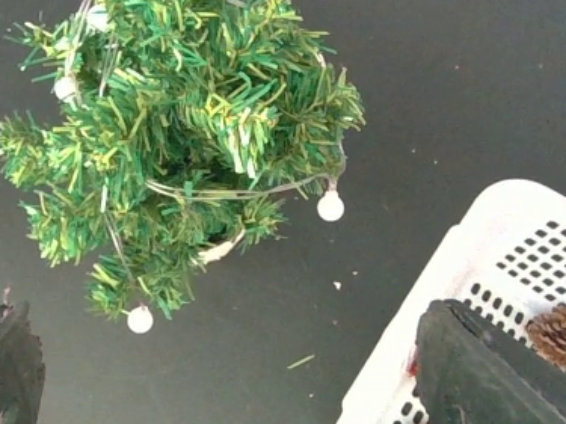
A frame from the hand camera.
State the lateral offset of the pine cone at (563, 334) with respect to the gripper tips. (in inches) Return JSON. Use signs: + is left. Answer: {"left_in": -9.7}
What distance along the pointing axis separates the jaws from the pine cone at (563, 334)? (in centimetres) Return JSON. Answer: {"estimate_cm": 25.0}
